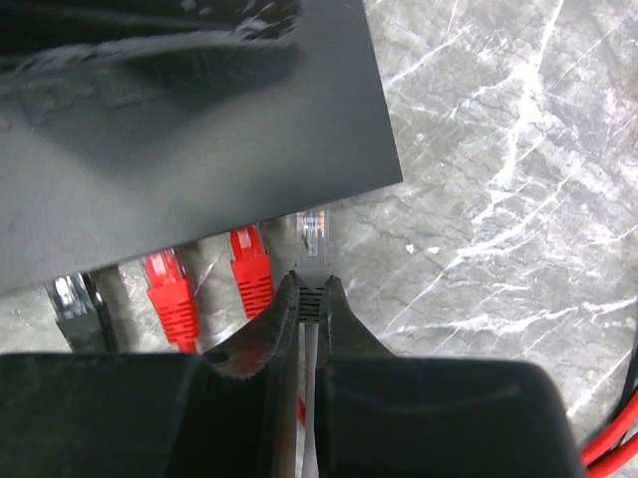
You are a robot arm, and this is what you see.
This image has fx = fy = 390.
Question: The spot at pixel (56, 98) to the spot at pixel (623, 122), how far, in cm?
Answer: 23.0 cm.

Question: Please tell me whether the spot at pixel (525, 203) or the spot at pixel (56, 98) is farther from the camera.
Answer: The spot at pixel (525, 203).

Question: Identify whichever of the spot at pixel (536, 316) and the spot at pixel (149, 195) lies farther from the camera.
Answer: The spot at pixel (536, 316).

Question: I need the actual distance from the spot at pixel (536, 316) to the spot at pixel (602, 123), not the on-screen one. [cm]
Answer: 9.6 cm.

Question: Distance of the spot at pixel (623, 122) from the lens, in cm?
Answer: 18.5 cm.

Question: Between the spot at pixel (525, 203) and the spot at pixel (149, 195), what's the distance, in cm?
Answer: 15.6 cm.

Question: So is the spot at pixel (200, 216) further from the camera than 20 cm, would you say? Return a boolean.
Answer: False

Question: How far is the spot at pixel (602, 123) from me, looking through this camera, in cm?
Answer: 18.2 cm.

